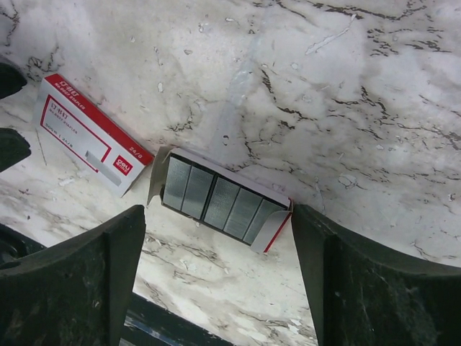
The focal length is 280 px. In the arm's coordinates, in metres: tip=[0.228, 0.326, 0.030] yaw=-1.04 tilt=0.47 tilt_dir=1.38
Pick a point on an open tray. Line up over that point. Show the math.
Open tray: pixel (276, 229)
Where the gripper would land: (222, 203)
Offset right in the picture: about 0.030 m
Offset up in the picture: about -0.012 m
Picture right, in the arm's axes = (cos(yaw), sin(yaw)) = (cos(-1.04), sin(-1.04)) = (0.506, -0.862)
Picture up, in the arm's axes = (-sin(yaw), cos(yaw)) = (0.862, 0.506)
Move = offset right * picture right + offset up * picture up = 0.030 * (0.506, -0.862) + (-0.012) * (0.862, 0.506) = (0.005, -0.032) m
New position = tip + move = (0.228, 0.326) + (0.005, -0.032) = (0.233, 0.294) m
Distance to move = sqrt(0.005^2 + (-0.032)^2) = 0.032 m
Lined up to begin with (within 0.02 m)? 0.032 >= 0.02, so no
